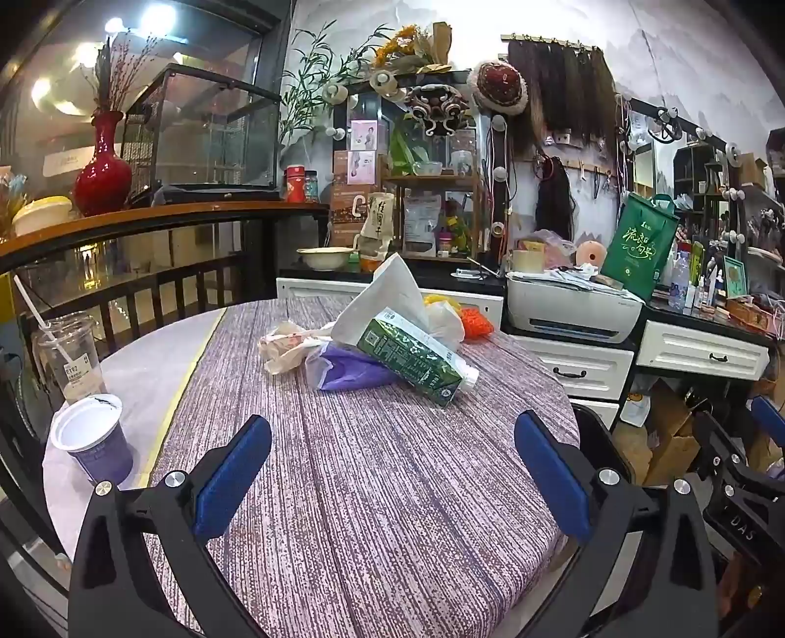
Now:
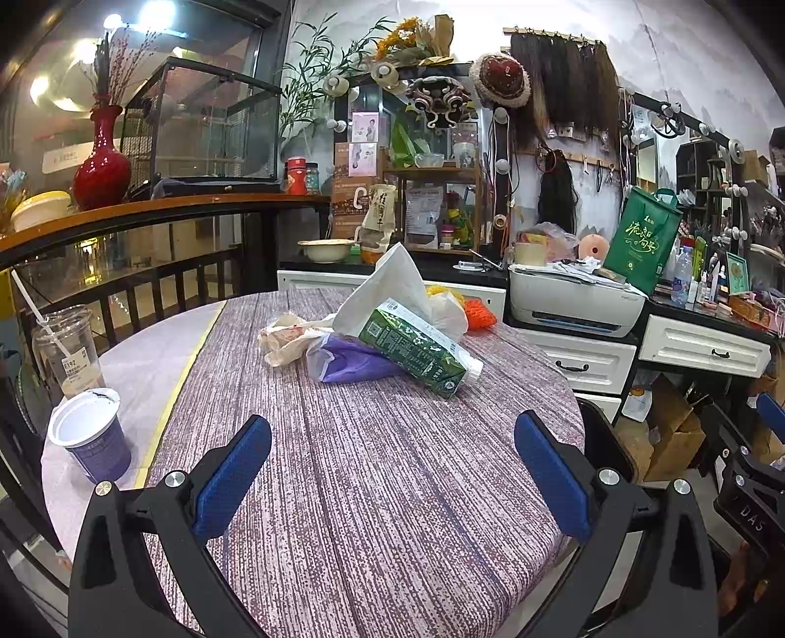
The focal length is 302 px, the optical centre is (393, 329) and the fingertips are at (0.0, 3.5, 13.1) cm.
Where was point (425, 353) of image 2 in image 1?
[421, 362]
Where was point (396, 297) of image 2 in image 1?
[393, 306]
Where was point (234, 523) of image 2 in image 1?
[234, 527]
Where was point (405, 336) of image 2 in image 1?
[401, 345]
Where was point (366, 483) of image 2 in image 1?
[363, 488]
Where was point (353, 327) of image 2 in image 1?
[352, 336]
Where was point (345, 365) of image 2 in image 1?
[344, 373]
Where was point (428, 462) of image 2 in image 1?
[424, 468]
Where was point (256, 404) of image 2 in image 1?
[256, 411]
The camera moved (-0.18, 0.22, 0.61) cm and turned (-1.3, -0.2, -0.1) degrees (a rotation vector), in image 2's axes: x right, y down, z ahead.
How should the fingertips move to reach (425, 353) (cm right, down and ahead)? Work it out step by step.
Match in image 1: (421, 362)
Lens distortion: small
With the camera's turn undone = (421, 362) rotated by (1.3, 0.2, 0.1) degrees = (422, 355)
Disparity in x = 422 - 425 = -3 px, too small to triangulate
Depth ≈ 30.3 cm
Right of the camera = (x - centre x) × depth / focal length = (425 - 393) × 30.3 / 302 = 3.2 cm
Down from the camera = (y - centre y) × depth / focal length = (353 - 329) × 30.3 / 302 = 2.4 cm
From the fingertips = (right, down, depth) - fingertips = (3.2, 2.4, 30.3) - (0.0, 3.5, 13.1) = (3.2, -1.1, 17.2) cm
If I closed now, would that point be between the fingertips? no
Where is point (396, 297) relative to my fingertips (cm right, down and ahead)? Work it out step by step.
Match in image 1: (393, 306)
Lens distortion: small
With the camera's turn undone = (393, 306) rotated by (1.3, 0.2, 0.1) degrees = (394, 299)
Disparity in x = 394 - 396 = -2 px, too small to triangulate
Depth ≈ 32.8 cm
Right of the camera = (x - centre x) × depth / focal length = (396 - 393) × 32.8 / 302 = 0.3 cm
Down from the camera = (y - centre y) × depth / focal length = (297 - 329) × 32.8 / 302 = -3.5 cm
From the fingertips = (right, down, depth) - fingertips = (0.3, -3.5, 32.8) - (0.0, 3.5, 13.1) = (0.3, -7.0, 19.7) cm
If I closed now, would that point be between the fingertips? no
